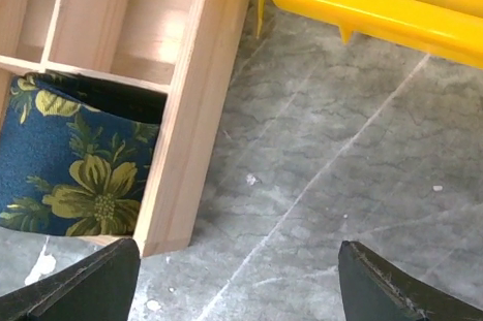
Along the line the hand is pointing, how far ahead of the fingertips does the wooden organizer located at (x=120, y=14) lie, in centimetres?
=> 17.6 centimetres
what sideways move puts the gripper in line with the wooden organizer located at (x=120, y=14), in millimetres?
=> left 77 millimetres
